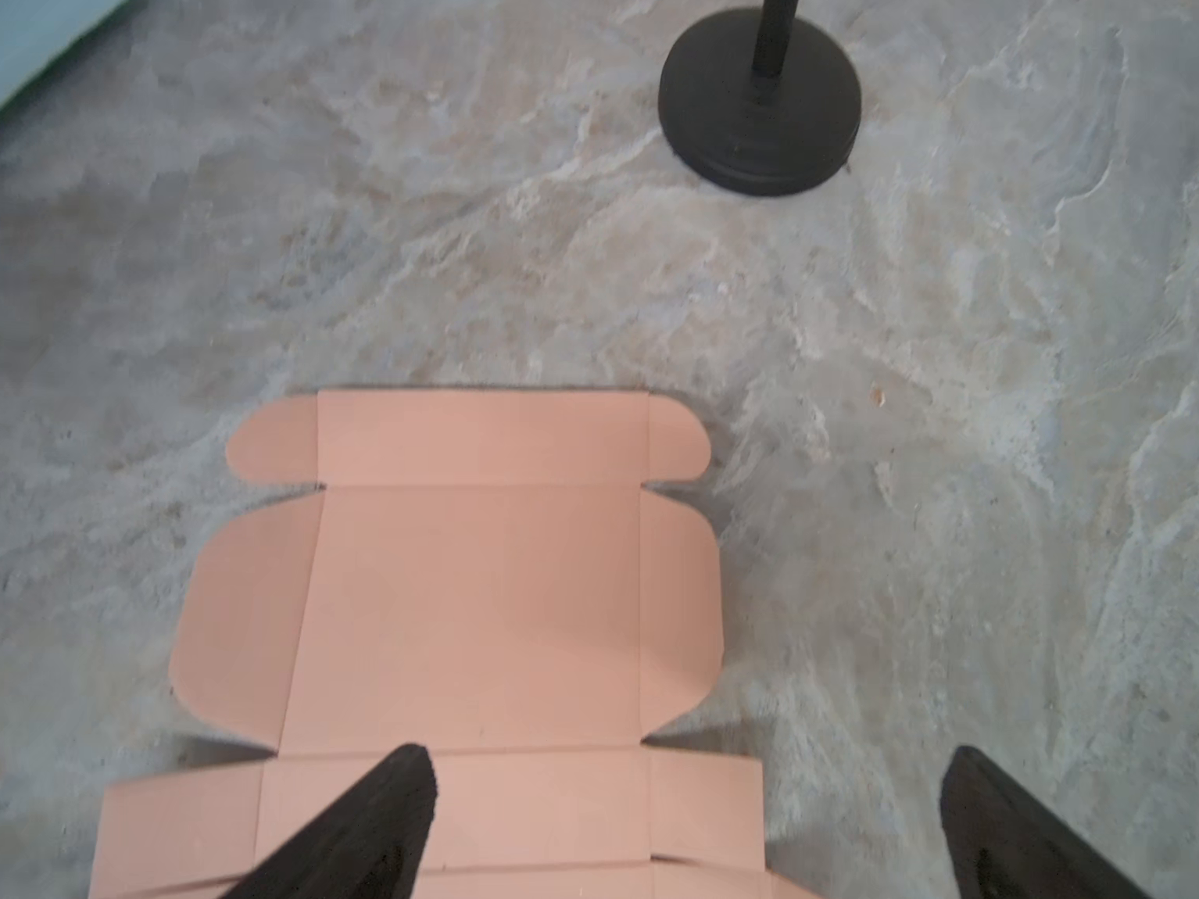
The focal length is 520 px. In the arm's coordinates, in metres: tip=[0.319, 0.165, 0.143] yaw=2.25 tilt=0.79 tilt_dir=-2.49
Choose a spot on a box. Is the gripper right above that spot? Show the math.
Box: pixel (474, 605)
Going straight down, the gripper lands at: (660, 716)
Offset right in the image ~ -0.079 m
Offset up in the image ~ 0.042 m
Image right, in the arm's axes = (cos(yaw), sin(yaw)) = (cos(2.25), sin(2.25)) = (-0.628, 0.778)
Image up, in the arm's axes = (-sin(yaw), cos(yaw)) = (-0.778, -0.628)
Move = offset right * image right + offset up * image up = -0.079 * (-0.628, 0.778) + 0.042 * (-0.778, -0.628) = (0.017, -0.088) m
Target = tip + move = (0.319, 0.165) + (0.017, -0.088) = (0.336, 0.077) m
Distance to move = sqrt(0.017**2 + (-0.088)**2) = 0.090 m
Lined up (within 0.02 m)? 0.090 >= 0.02, so no
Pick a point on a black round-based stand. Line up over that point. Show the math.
Black round-based stand: pixel (756, 100)
Going straight down, the gripper lands at: (660, 716)
Offset right in the image ~ 0.051 m
Offset up in the image ~ 0.289 m
Image right, in the arm's axes = (cos(yaw), sin(yaw)) = (cos(2.25), sin(2.25)) = (-0.628, 0.778)
Image up, in the arm's axes = (-sin(yaw), cos(yaw)) = (-0.778, -0.628)
Move = offset right * image right + offset up * image up = 0.051 * (-0.628, 0.778) + 0.289 * (-0.778, -0.628) = (-0.257, -0.142) m
Target = tip + move = (0.319, 0.165) + (-0.257, -0.142) = (0.062, 0.023) m
Distance to move = sqrt((-0.257)**2 + (-0.142)**2) = 0.294 m
Lined up before the move (within 0.02 m)? 0.294 >= 0.02, so no
